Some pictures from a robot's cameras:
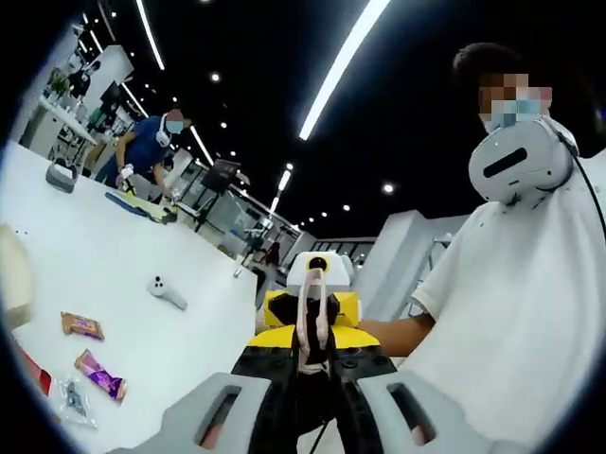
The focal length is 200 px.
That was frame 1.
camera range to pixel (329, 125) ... 2.59 m
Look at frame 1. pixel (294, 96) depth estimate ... 2.41 m
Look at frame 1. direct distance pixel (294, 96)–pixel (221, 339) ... 2.98 m
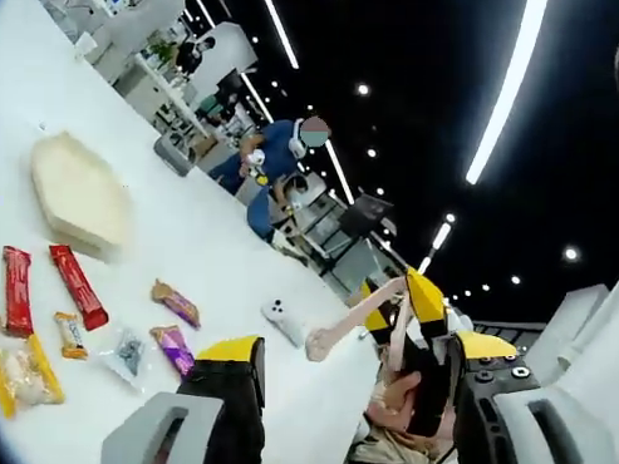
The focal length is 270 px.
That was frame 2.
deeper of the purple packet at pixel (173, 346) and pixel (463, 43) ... Pixel (463, 43)
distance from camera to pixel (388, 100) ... 3.22 m
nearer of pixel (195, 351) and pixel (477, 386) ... Pixel (477, 386)
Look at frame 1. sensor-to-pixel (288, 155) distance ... 3.94 m
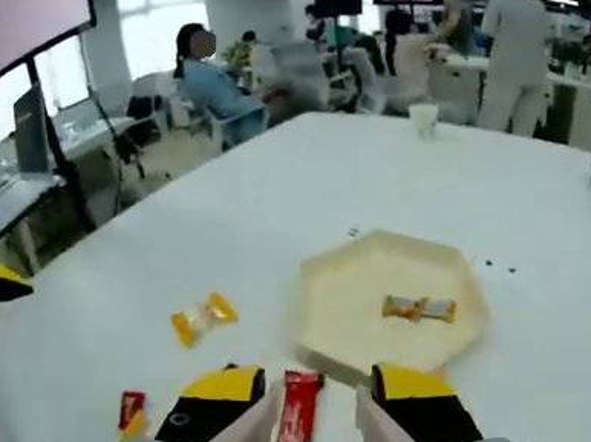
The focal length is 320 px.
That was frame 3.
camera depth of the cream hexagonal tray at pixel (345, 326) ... 0.33 m
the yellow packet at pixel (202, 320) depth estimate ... 0.35 m
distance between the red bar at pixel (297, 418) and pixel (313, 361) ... 0.07 m
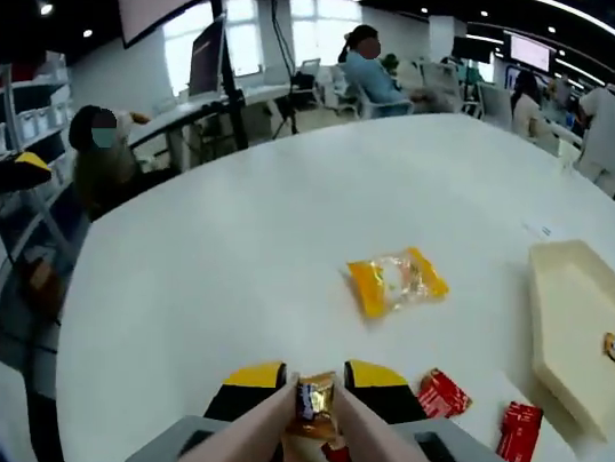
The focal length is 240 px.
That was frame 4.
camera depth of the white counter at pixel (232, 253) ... 0.23 m
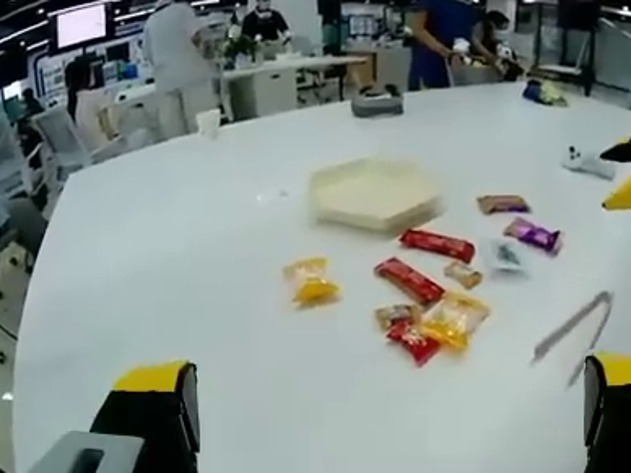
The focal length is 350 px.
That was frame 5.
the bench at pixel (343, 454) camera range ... 0.22 m
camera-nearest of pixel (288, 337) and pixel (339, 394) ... Pixel (339, 394)
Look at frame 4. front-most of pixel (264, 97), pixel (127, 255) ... Pixel (127, 255)
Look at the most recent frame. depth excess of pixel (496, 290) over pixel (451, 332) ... 0.06 m
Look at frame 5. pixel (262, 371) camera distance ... 0.30 m
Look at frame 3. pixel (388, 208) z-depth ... 0.51 m
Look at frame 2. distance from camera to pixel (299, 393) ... 0.42 m
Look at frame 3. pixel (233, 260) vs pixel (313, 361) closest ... Pixel (313, 361)
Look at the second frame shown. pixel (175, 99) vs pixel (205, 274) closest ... Pixel (205, 274)
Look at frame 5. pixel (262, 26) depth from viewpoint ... 3.61 m
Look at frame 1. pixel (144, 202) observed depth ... 1.15 m
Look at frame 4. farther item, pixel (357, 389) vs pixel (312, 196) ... Pixel (312, 196)
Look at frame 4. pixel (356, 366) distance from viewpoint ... 0.09 m
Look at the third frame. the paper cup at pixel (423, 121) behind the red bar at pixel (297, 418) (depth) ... 0.50 m
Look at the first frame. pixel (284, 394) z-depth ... 0.05 m
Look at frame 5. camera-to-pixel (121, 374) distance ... 0.30 m
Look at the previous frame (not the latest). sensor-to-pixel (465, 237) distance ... 0.21 m
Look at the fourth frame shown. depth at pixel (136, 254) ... 0.25 m
